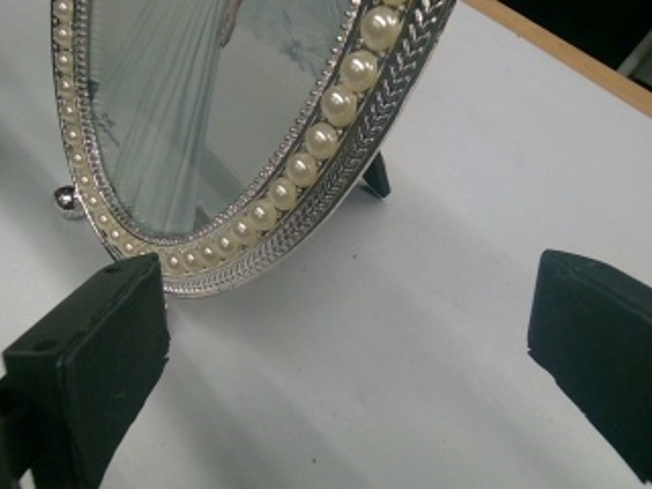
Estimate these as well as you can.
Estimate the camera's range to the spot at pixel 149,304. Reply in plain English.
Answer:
The spot at pixel 149,304 is at a depth of 8.0 cm.
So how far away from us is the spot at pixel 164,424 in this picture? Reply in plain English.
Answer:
Looking through the camera, the spot at pixel 164,424 is about 12.9 cm away.
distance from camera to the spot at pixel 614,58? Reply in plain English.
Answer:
The z-distance from the camera to the spot at pixel 614,58 is 138.3 cm.
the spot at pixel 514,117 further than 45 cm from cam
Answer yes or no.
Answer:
no
